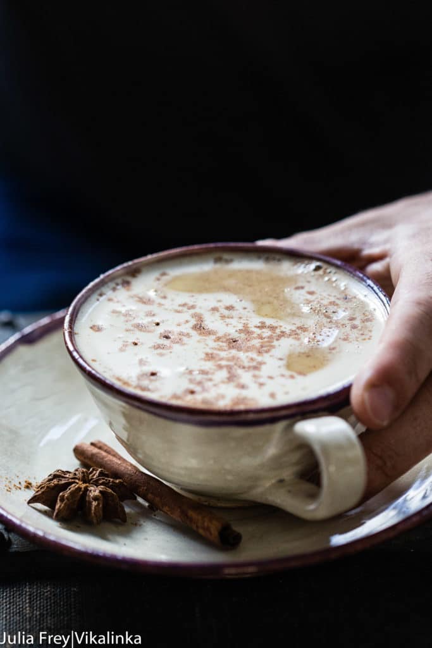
Please report the distance between the lens and the mug handle. No need to be exact. about 33 centimeters
From this vantage point, how far off is the cinnamon stick? No need to be exact. about 39 centimeters
Along the viewing direction, how far away is the star anise? No need to be exact. about 38 centimeters
Of the surface at (265, 293) and the ceramic mug at (243, 433), which sits deeper in the scene? the surface at (265, 293)
Along the viewing direction, how far away is the surface at (215, 435)? No need to be exact. about 34 centimeters
Camera-to-surface at (216, 478) range? No need to be exact. about 36 centimeters
how about the surface at (400, 330), is it farther than 70 centimeters from the camera no
